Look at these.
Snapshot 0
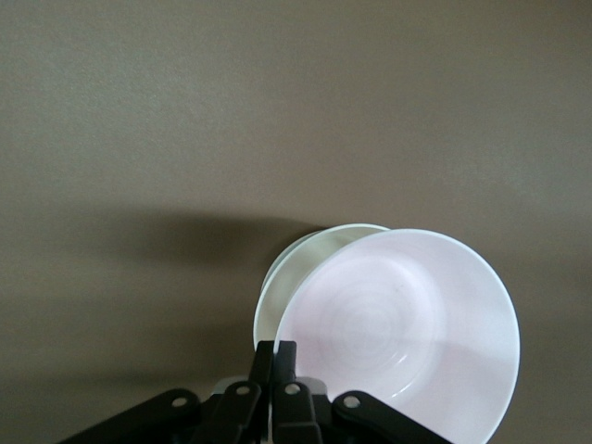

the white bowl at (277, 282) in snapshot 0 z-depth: 22.3 centimetres.
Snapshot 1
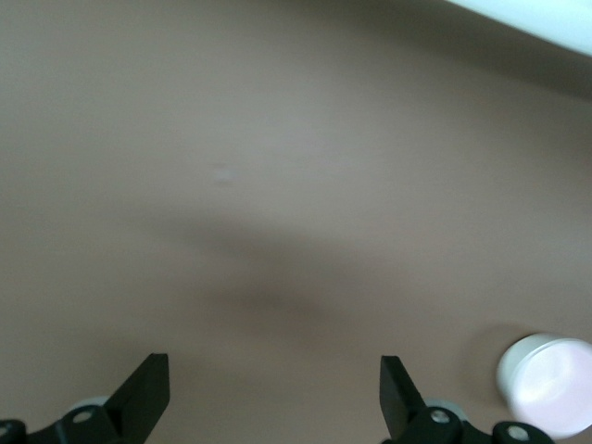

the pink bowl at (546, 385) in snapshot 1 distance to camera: 46.2 centimetres.
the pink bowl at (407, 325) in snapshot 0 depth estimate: 20.5 centimetres.
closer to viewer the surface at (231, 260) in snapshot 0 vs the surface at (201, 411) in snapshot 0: The surface at (201, 411) in snapshot 0.
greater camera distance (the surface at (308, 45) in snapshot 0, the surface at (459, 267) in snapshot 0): The surface at (308, 45) in snapshot 0.
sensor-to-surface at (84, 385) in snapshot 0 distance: 22.2 centimetres.
